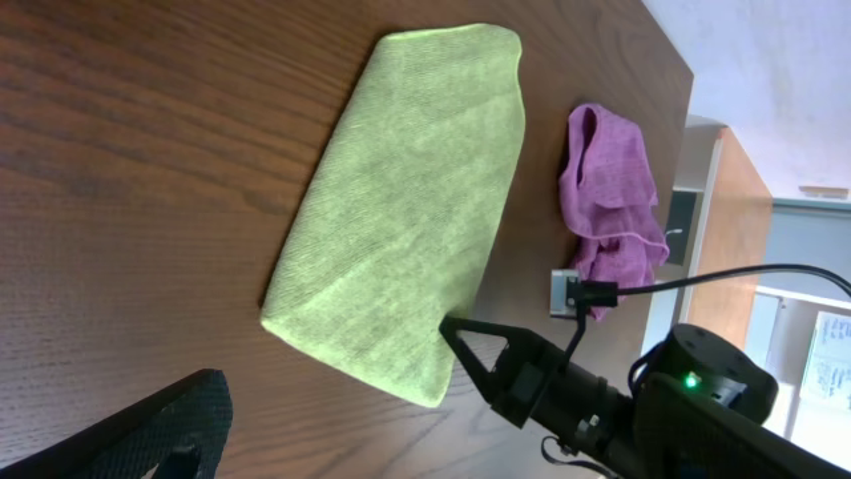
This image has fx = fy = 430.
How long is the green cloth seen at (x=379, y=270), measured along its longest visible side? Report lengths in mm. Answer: 281 mm
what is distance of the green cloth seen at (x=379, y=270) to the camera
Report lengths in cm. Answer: 32.0 cm
